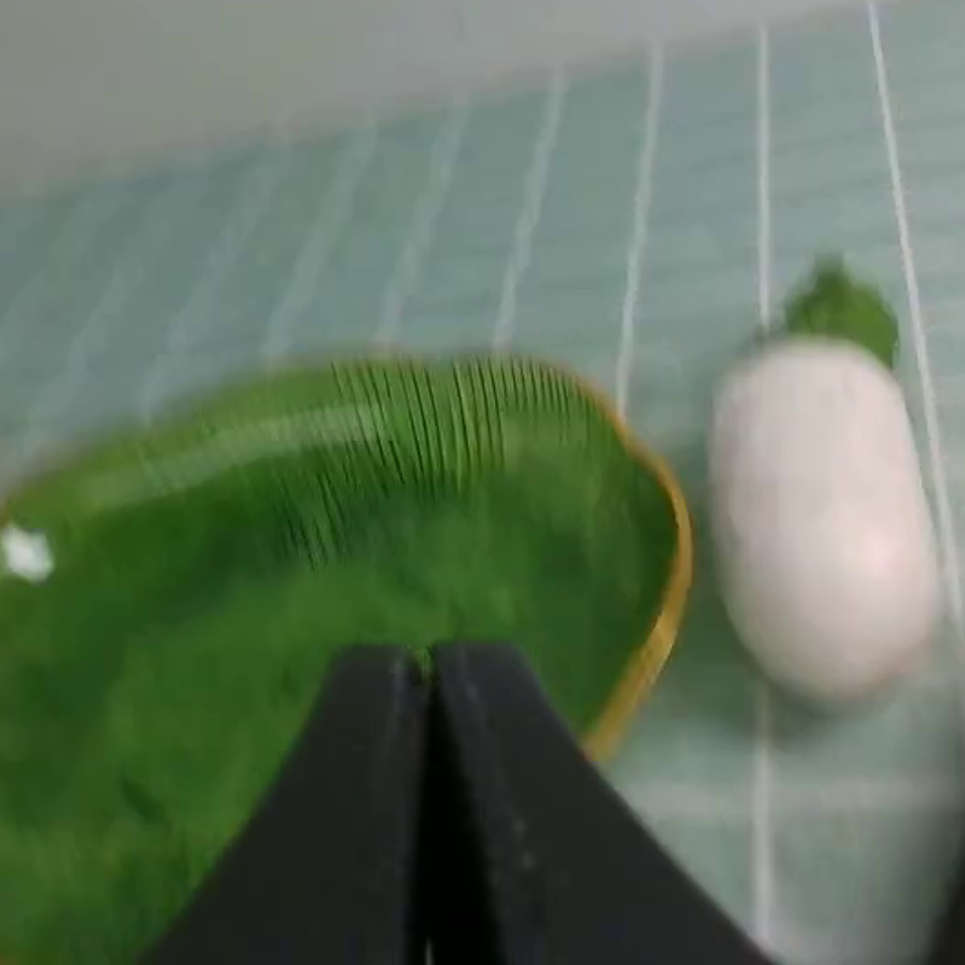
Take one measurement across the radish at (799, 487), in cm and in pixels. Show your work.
Actual size ≈ 5.5 cm
Opposite edges: (709, 503), (919, 466)
Size in pixels = √((919 − 709)² + (503 − 466)²) = 213 px
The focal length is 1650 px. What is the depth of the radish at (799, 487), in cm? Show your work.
Depth = focal length × actual size / size in pixels = 1650 × 5.5 / 213 = 42.6 cm
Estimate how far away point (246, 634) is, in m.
0.522
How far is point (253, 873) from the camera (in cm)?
8.4
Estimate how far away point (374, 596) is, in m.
0.515
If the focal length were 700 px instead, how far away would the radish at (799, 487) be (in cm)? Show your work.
Depth = focal length × actual size / size in pixels = 700 × 5.5 / 213 = 18.1 cm
